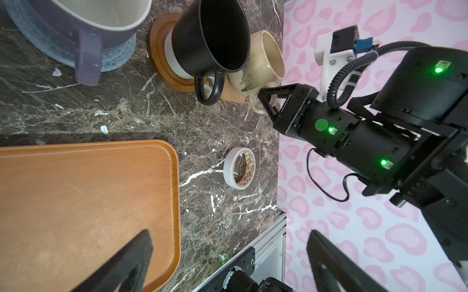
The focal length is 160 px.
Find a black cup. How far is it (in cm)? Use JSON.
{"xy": [200, 51], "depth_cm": 18.8}
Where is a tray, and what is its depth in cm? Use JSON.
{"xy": [83, 195], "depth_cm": 19.4}
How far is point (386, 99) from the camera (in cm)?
16.4
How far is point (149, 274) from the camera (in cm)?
25.7
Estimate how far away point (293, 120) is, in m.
0.215
